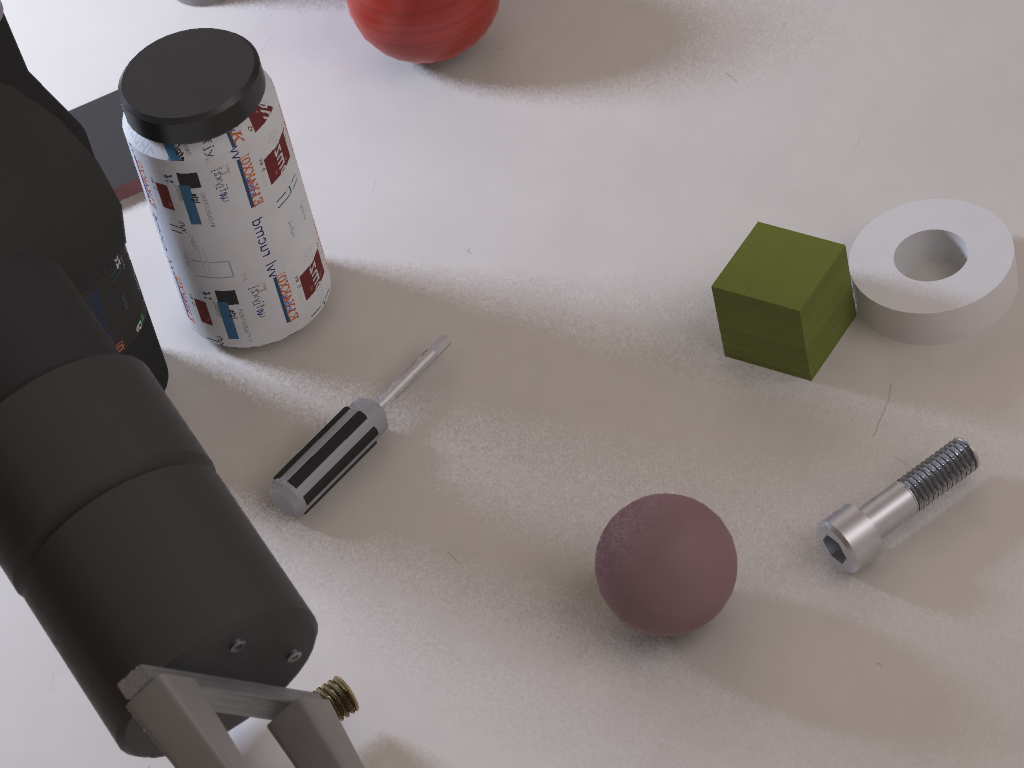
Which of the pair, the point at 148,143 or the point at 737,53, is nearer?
the point at 148,143

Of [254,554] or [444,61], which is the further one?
[444,61]

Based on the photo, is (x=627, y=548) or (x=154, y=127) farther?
(x=154, y=127)

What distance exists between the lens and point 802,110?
5.517ft

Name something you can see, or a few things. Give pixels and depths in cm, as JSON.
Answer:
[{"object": "bolt", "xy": [892, 506], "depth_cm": 147.6}, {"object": "ball", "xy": [666, 564], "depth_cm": 143.4}]

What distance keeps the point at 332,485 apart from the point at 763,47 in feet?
1.046

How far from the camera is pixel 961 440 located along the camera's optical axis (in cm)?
149.3

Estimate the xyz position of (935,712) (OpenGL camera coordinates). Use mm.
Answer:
(163, -127, -1422)

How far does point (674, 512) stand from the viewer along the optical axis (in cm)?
144.4

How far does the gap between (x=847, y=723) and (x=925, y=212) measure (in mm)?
268

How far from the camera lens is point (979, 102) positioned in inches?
65.50

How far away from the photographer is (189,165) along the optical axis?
1.552 metres

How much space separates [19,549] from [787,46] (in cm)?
70.3

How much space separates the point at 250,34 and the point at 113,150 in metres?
0.102

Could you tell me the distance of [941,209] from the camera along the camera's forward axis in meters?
1.591

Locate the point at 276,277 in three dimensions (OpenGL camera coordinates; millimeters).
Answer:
(-103, 46, -1605)

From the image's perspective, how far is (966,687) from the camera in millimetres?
1428

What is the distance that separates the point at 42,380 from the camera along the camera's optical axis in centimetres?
110.9
